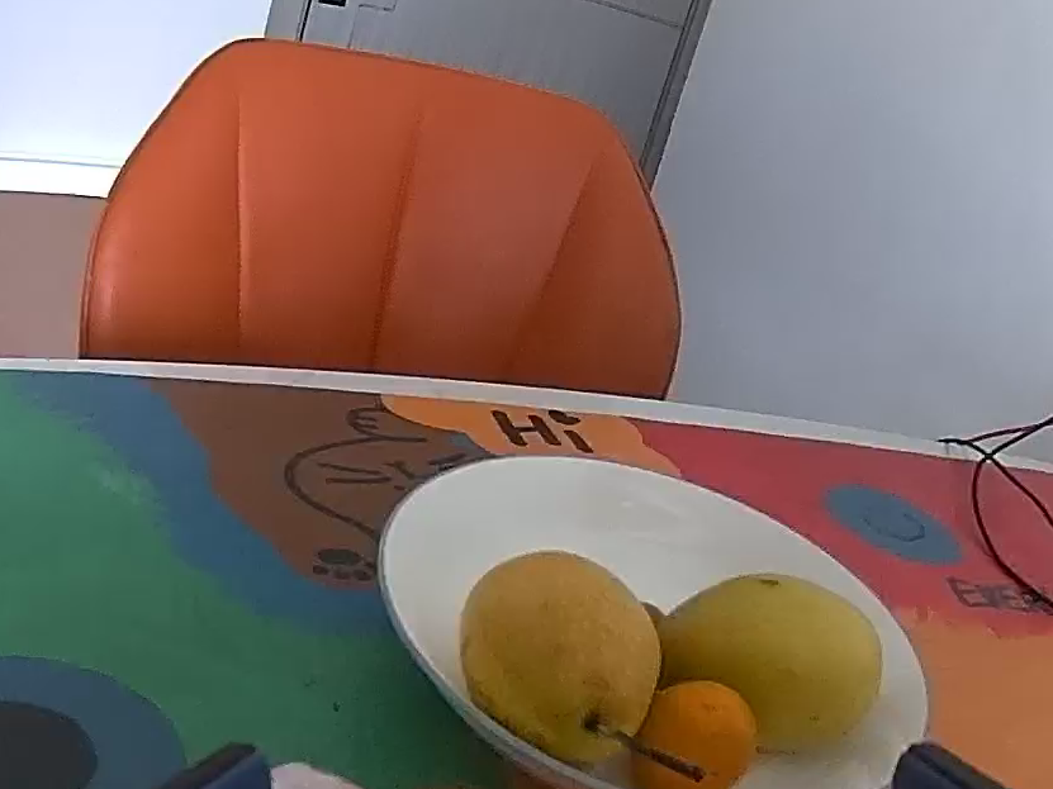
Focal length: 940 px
the white bowl at x=670, y=537 is the destination; in depth from the camera, the small orange at x=698, y=721 goes farther
Vertical direction in the photo, the white bowl at x=670, y=537 to the small orange at x=698, y=721: down.
Pushing the pear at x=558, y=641 to the white bowl at x=670, y=537 moves it, in depth from the camera, farther
To be in the horizontal centre of the wrist-camera image, the small orange at x=698, y=721 would need to be nudged to the left.
